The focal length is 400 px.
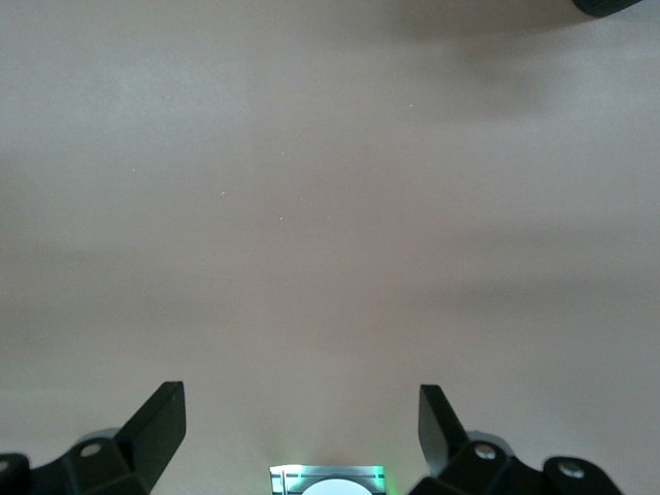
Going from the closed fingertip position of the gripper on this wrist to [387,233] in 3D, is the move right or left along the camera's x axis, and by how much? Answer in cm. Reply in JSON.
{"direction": "right", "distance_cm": 8.9}

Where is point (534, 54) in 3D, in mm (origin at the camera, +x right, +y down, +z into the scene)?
(257, -248, 503)

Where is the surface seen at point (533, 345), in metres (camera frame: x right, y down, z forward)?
(0.308, 0.148, 0.607)

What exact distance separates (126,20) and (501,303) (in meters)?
0.648

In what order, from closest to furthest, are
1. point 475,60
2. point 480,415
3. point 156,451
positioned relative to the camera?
point 156,451
point 475,60
point 480,415

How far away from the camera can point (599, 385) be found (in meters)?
0.619

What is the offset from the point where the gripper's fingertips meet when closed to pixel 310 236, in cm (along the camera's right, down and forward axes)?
(-2.0, -7.8, 41.3)

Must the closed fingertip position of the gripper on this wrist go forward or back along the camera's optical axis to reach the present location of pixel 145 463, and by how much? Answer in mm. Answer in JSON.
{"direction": "back", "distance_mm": 45}

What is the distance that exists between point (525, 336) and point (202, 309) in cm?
49.6

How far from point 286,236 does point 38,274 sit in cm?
39.4

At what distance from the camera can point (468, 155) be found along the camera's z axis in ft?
1.767

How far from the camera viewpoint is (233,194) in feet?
1.858

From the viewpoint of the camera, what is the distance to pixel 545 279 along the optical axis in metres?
0.579

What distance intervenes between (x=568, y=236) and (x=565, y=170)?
9.4 cm

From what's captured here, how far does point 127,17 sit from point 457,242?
535 millimetres

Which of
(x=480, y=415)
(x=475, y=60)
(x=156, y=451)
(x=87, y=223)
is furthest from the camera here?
(x=480, y=415)

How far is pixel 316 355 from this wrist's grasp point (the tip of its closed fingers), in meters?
0.476

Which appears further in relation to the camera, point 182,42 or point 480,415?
point 480,415

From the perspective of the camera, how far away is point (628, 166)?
53.4cm

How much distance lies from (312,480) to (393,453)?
15.0 cm

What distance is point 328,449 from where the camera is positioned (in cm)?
67.3

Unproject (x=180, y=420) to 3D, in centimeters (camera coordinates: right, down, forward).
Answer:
(-5.6, 6.3, 14.7)

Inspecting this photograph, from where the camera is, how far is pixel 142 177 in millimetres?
566

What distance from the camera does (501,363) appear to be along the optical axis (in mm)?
617

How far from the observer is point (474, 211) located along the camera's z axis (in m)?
0.558

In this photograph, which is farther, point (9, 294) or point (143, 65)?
point (9, 294)

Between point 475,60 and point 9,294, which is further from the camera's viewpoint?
point 9,294
